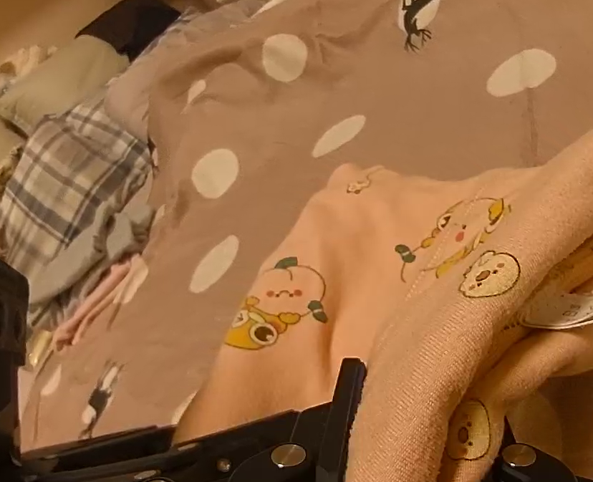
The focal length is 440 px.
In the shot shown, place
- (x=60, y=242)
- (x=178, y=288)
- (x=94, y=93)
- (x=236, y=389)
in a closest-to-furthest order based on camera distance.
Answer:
1. (x=236, y=389)
2. (x=178, y=288)
3. (x=60, y=242)
4. (x=94, y=93)

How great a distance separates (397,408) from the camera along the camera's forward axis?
7.6 cm

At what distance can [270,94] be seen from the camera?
0.526 meters

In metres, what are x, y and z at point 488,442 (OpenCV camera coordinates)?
(0.037, 0.040, 0.075)

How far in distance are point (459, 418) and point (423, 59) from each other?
393 millimetres

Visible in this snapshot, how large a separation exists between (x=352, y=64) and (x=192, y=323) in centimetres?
32.6

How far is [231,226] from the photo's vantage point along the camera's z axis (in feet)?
1.451

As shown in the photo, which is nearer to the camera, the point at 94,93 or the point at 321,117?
the point at 321,117

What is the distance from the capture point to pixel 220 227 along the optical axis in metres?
0.457

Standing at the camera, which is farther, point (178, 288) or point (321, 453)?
point (178, 288)

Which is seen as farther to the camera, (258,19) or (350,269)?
(258,19)

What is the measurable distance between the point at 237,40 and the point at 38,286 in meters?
0.435

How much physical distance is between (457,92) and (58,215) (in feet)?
2.499

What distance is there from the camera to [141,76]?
89.9cm

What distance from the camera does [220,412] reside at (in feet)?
0.509

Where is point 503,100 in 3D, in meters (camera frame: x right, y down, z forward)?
(0.150, -0.108, 0.293)

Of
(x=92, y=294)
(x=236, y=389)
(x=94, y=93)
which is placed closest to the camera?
(x=236, y=389)

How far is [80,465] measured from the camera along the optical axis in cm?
10.6

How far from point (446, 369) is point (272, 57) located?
19.96 inches

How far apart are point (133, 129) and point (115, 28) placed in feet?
1.817

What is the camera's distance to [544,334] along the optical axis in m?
0.090

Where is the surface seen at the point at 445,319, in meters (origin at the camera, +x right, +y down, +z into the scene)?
(0.029, 0.016, 0.083)

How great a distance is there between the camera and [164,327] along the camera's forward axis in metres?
0.389
